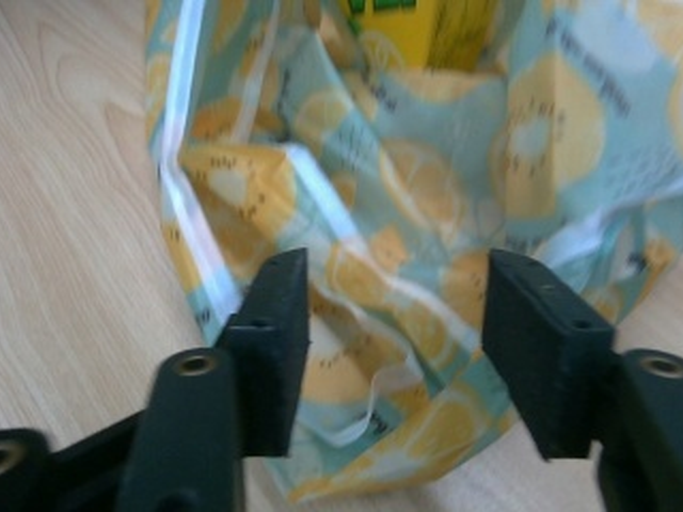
Input: What depth would a depth sensor at the camera report for the carton at 408,26?
Output: 172 mm.
Input: Out of pixel 432,461 and the desk at 24,214, which is closer in?
Output: Pixel 432,461.
Input: Need depth of pixel 101,295 from the camera.
Output: 163 mm.
Input: Find the depth of pixel 171,368.
Output: 68 mm.
